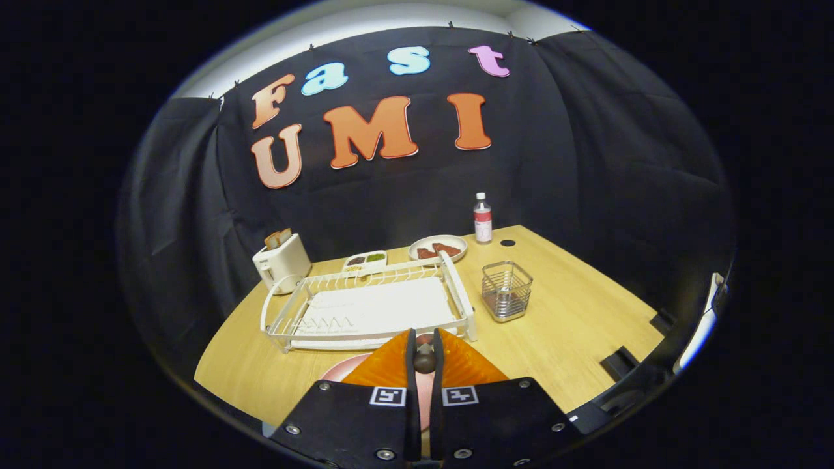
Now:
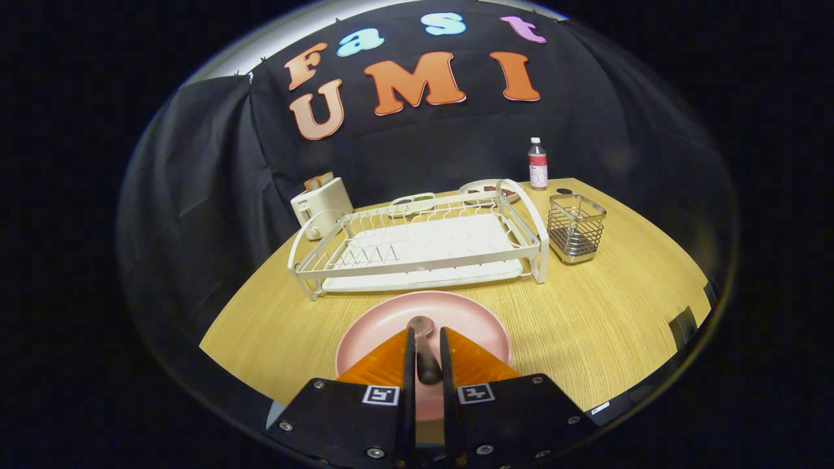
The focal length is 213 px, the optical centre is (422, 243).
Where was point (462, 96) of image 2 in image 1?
[415, 149]
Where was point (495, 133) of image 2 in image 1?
[443, 187]
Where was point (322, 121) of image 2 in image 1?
[281, 169]
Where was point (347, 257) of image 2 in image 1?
[309, 322]
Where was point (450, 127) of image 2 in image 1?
[401, 182]
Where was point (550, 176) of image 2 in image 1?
[495, 227]
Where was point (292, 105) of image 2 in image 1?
[253, 148]
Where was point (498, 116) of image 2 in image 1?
[448, 167]
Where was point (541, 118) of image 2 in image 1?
[490, 166]
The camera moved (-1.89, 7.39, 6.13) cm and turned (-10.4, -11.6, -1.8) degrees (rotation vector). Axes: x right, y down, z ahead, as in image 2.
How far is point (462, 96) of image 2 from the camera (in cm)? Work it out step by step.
In image 1: (415, 149)
Lens distortion: too large to triangulate
Estimated depth ≈ 56.8 cm
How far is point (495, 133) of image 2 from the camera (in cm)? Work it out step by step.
In image 1: (443, 187)
Lens distortion: too large to triangulate
Estimated depth ≈ 63.9 cm
